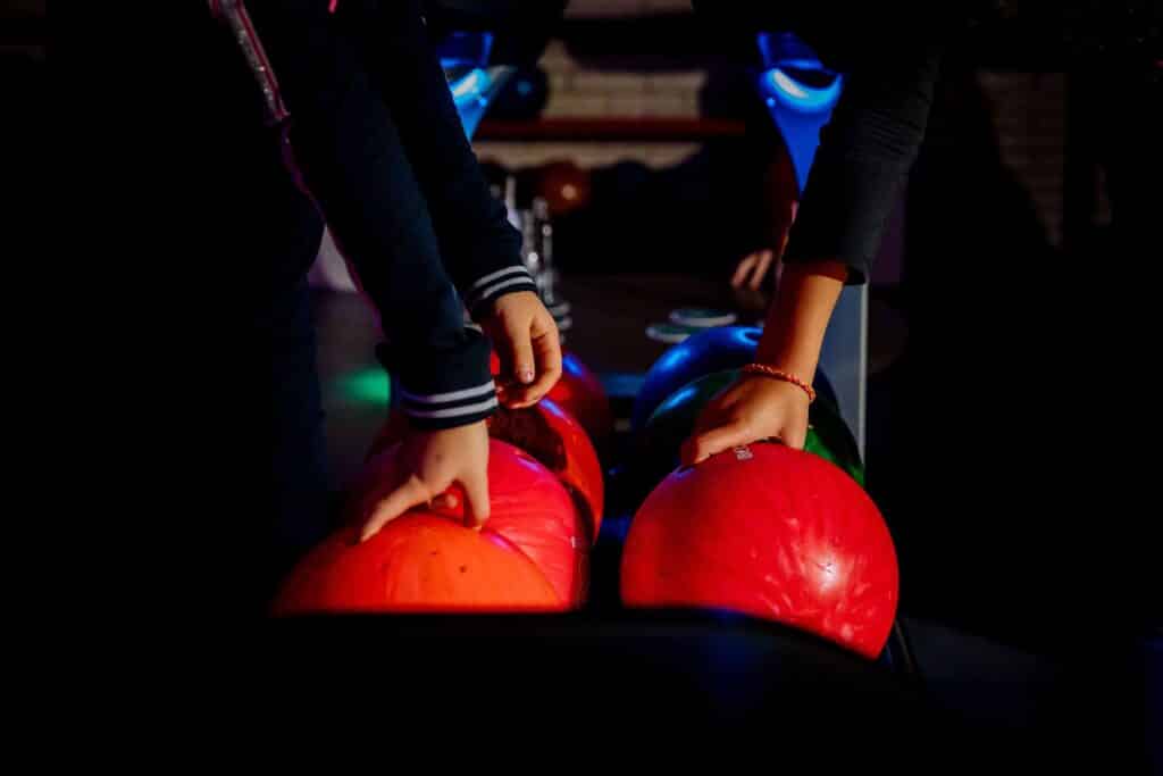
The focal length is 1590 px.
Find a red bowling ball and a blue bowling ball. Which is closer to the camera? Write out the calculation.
Red bowling ball: at (417, 574), depth: about 118.6 cm
Blue bowling ball: at (705, 363), depth: about 171.9 cm
Comparison: 118.6 < 171.9
Closer: red bowling ball
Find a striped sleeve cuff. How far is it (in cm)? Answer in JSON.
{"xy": [441, 380], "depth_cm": 117.9}
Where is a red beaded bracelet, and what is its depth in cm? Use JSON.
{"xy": [780, 377], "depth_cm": 135.7}
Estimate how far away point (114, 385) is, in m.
1.32
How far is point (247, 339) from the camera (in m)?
1.31
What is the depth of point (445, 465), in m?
1.21
